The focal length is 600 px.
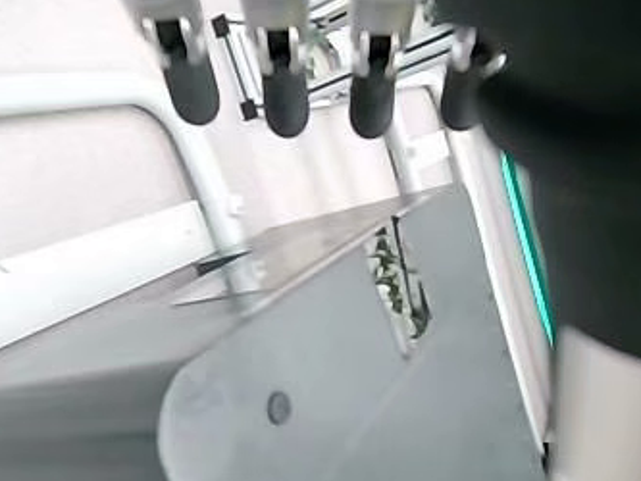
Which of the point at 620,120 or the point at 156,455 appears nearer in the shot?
the point at 620,120

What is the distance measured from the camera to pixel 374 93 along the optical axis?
0.179 meters

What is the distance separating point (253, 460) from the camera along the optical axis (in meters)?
0.355

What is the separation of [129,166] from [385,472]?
1.669ft

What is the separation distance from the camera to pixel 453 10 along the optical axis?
7.4 centimetres

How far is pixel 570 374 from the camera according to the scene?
0.239 ft

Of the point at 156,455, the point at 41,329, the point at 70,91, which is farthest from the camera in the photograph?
the point at 70,91

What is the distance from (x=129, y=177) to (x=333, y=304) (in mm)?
422

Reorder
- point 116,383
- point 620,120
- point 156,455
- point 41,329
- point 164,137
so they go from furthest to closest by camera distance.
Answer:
point 164,137 > point 41,329 > point 116,383 > point 156,455 > point 620,120

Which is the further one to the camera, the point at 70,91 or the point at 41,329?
the point at 70,91

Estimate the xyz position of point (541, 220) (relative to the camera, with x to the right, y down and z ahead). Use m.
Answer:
(0.026, -0.002, 0.071)

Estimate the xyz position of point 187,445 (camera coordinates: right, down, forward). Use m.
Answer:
(-0.072, 0.111, 0.319)

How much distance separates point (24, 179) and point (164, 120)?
0.209 metres

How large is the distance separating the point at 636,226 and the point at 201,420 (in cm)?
30.7

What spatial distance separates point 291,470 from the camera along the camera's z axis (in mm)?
380

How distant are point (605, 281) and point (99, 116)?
0.775 meters

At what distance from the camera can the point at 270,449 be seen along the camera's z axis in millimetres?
370

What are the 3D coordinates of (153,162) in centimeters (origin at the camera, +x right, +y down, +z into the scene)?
(-21.4, -9.7, 81.3)

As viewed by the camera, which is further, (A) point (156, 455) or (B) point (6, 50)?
(B) point (6, 50)

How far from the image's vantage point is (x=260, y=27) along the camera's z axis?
160 millimetres

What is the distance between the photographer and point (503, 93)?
69 millimetres

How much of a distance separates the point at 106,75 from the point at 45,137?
0.112m

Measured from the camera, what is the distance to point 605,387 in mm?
68
